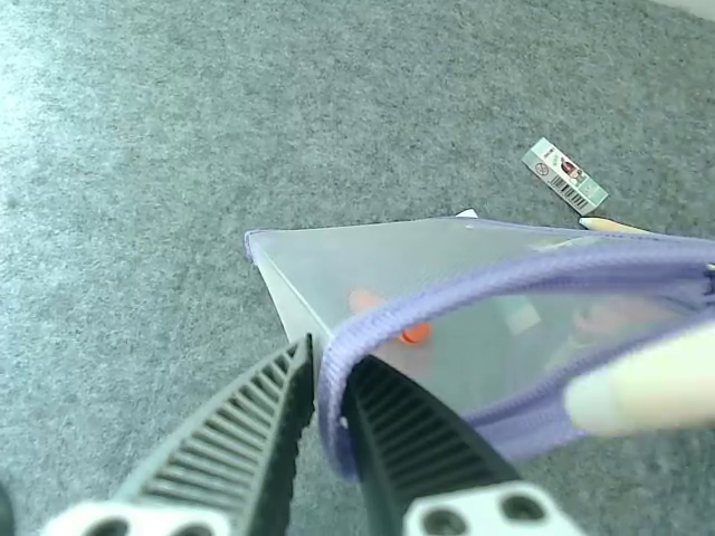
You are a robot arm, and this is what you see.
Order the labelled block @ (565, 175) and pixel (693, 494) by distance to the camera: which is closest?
pixel (693, 494)
